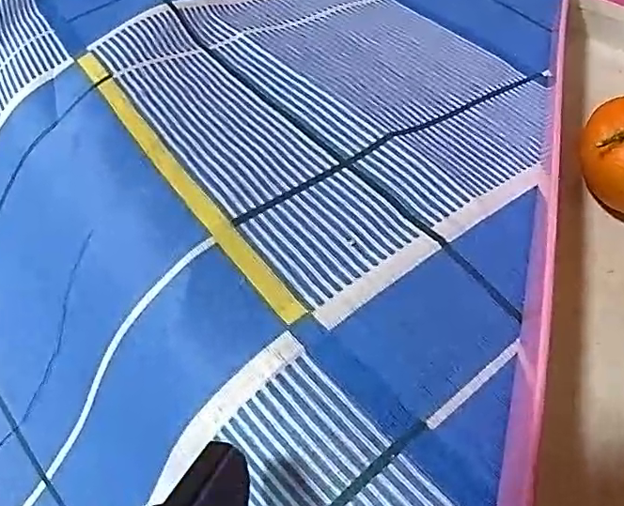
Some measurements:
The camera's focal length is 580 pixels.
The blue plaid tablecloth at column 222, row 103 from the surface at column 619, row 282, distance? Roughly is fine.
Looks like 15 cm.
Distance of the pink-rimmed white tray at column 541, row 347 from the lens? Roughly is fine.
Around 10 cm.
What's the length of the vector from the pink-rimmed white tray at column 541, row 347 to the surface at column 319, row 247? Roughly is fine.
It's about 7 cm.
